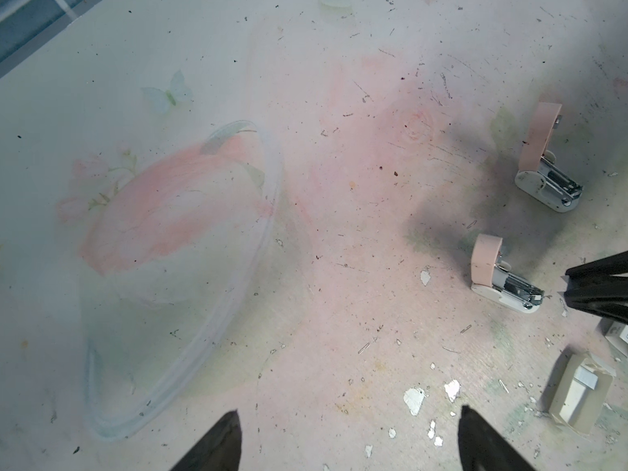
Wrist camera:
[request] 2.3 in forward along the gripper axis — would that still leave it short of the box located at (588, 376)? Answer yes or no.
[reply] yes
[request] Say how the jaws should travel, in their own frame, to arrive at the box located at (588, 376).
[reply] Go 21.2 cm right, 10.3 cm down and 10.9 cm forward.
